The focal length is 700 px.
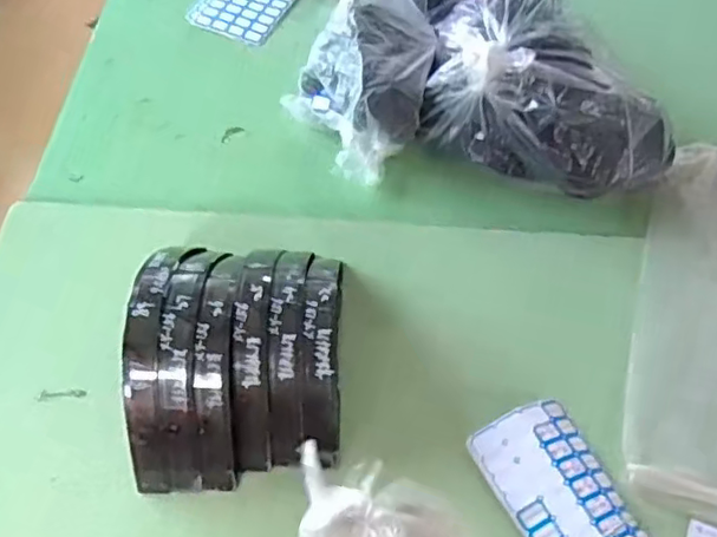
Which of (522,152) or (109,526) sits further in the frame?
(522,152)

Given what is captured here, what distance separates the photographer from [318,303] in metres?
0.659

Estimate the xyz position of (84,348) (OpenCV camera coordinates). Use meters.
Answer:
(-0.296, 0.087, 0.747)

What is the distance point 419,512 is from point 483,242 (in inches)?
15.13

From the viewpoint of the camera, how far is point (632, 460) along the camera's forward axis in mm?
683

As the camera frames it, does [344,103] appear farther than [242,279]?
Yes

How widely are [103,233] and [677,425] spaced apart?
2.115ft

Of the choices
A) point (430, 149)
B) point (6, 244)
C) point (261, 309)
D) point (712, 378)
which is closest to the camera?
point (261, 309)

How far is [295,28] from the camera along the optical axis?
3.345 ft

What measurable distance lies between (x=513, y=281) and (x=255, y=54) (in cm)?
49.7

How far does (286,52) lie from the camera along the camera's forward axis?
99.3cm

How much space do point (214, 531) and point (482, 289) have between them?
381 mm

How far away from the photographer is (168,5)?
104.9 cm

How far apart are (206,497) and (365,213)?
365mm

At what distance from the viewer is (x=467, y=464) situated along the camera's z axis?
0.690 m

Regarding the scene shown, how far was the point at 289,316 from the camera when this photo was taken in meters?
0.652

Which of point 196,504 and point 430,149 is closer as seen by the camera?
point 196,504

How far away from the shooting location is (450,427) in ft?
2.341

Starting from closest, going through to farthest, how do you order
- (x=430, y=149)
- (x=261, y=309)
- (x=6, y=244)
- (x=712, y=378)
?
(x=261, y=309) < (x=712, y=378) < (x=6, y=244) < (x=430, y=149)

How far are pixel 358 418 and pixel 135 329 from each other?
0.781 feet

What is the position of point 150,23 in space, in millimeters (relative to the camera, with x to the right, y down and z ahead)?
(-309, -365, 1025)

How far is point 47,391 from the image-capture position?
2.365ft

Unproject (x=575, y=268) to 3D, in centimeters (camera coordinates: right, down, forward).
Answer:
(24.6, 0.0, 80.2)
